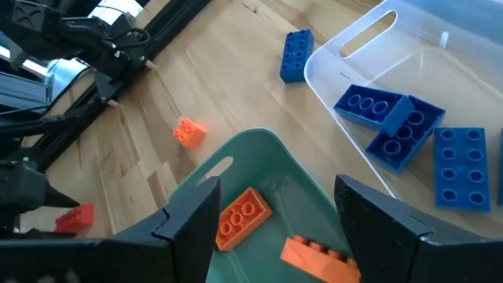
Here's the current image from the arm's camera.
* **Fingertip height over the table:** 6.4 inches
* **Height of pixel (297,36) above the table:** 0.7 inches
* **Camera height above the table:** 10.4 inches
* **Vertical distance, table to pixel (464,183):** 1.0 inches
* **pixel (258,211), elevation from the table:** 0.7 inches
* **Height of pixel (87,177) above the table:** 0.0 inches
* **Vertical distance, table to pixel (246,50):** 0.0 inches
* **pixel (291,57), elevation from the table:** 0.8 inches
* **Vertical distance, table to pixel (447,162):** 1.0 inches
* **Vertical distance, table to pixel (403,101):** 1.7 inches
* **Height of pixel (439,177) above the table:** 1.0 inches
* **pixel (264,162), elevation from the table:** 1.4 inches
